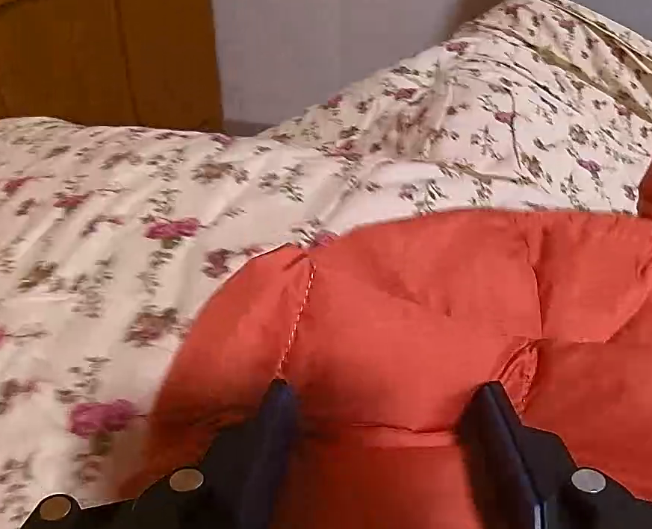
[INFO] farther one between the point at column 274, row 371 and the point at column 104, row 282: The point at column 104, row 282.
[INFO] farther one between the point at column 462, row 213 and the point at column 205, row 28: The point at column 205, row 28.
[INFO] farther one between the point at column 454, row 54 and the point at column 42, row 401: The point at column 454, row 54.
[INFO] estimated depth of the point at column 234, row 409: 4.1 in.
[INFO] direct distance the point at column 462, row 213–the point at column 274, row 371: 4.7 in.
